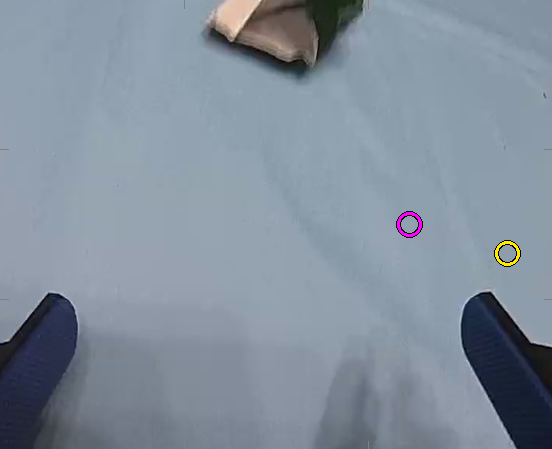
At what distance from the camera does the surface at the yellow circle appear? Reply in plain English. The surface at the yellow circle appears at a camera distance of 19.2 centimeters.
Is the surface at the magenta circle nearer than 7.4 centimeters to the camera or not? No.
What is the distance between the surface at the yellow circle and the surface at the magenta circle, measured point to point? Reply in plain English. The surface at the yellow circle and the surface at the magenta circle are 5.3 centimeters apart.
